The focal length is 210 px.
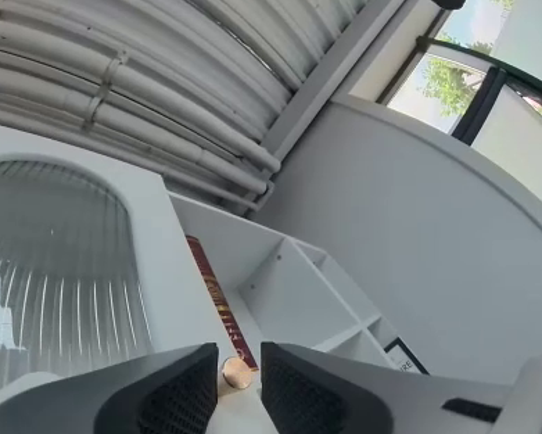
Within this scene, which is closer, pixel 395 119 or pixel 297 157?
pixel 395 119

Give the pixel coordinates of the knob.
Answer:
(237, 373)

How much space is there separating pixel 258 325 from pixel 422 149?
3.763ft

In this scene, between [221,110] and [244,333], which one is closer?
[244,333]

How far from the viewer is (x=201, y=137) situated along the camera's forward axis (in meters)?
1.225

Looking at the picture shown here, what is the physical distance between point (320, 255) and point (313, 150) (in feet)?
2.740

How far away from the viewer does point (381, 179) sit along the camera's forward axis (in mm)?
1081

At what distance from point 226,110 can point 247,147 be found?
429mm

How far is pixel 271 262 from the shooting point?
610mm

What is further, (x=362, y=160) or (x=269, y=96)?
(x=269, y=96)

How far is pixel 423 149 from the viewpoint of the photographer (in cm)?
98.5

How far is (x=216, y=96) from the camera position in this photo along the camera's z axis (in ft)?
3.925

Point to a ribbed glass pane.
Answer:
(4, 272)

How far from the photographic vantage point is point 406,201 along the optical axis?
38.48 inches

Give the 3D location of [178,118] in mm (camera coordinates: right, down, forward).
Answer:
(-389, -438, 820)

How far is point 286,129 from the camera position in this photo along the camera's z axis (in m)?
1.437

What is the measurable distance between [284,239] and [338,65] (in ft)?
4.531

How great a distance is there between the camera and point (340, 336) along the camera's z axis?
321 millimetres

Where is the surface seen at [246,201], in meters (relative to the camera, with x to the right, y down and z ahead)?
(-0.152, -0.096, 1.289)
